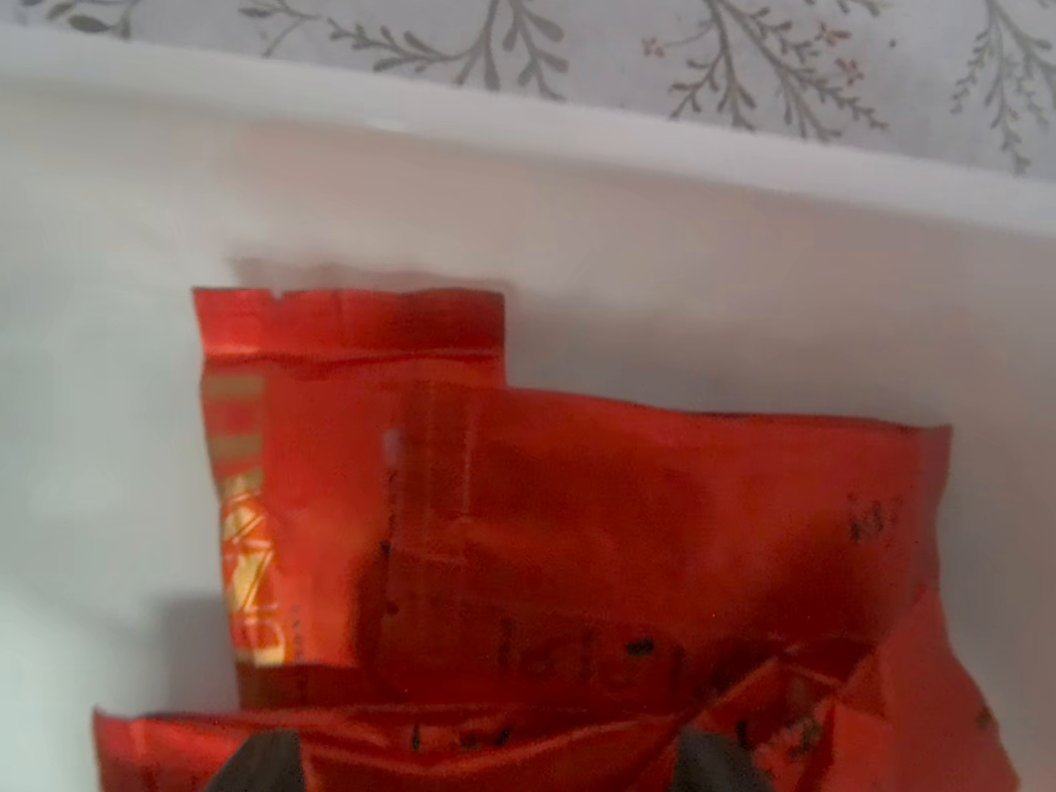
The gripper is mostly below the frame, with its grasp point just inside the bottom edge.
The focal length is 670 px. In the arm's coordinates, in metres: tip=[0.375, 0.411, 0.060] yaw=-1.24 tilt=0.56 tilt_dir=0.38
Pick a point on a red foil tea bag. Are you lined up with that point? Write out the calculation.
Red foil tea bag: at (315, 360)
Where the gripper would land: (492, 741)
Offset right in the picture ≈ -0.031 m
Offset up in the picture ≈ 0.057 m
Picture right, in the arm's axes = (cos(yaw), sin(yaw)) = (cos(-1.24), sin(-1.24)) = (0.325, -0.946)
Picture up, in the arm's axes = (-sin(yaw), cos(yaw)) = (0.946, 0.325)
Move = offset right × picture right + offset up × picture up = -0.031 × (0.325, -0.946) + 0.057 × (0.946, 0.325) = (0.044, 0.048) m
New position = tip + move = (0.375, 0.411) + (0.044, 0.048) = (0.419, 0.459) m
Length of the move = √(0.044² + 0.048²) = 0.065 m
Lined up (within 0.02 m)? 0.065 ≥ 0.02, so no
